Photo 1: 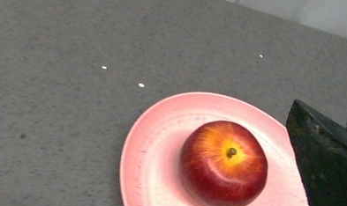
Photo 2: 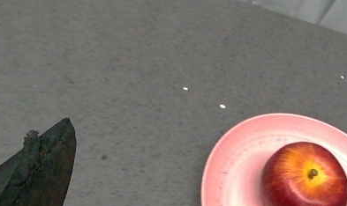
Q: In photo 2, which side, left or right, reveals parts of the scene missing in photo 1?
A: left
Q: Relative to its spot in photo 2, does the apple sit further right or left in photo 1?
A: left
